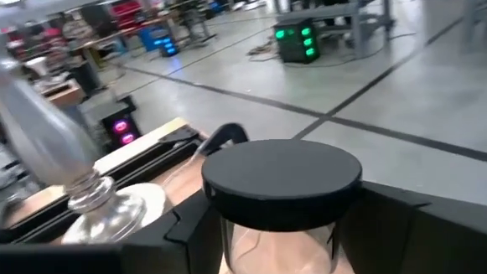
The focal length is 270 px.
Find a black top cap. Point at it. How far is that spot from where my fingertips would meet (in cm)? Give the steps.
Where the fingertips would meet: at (280, 188), depth ~ 10.9 cm
Black top cap: at (282, 183), depth ~ 7.4 cm
Ahead = object depth - fingertip depth = 7.4 - 10.9 = -3.5 cm
Right of the fingertips ~ -0.3 cm
Down from the fingertips ~ -0.7 cm
Straight-line distance = sqrt(ahead**2 + right**2 + down**2) = sqrt((-3.5)**2 + (-0.3)**2 + (-0.7)**2) = 3.6 cm
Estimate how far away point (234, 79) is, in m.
3.56
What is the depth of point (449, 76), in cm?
204.5
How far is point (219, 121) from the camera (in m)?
2.62
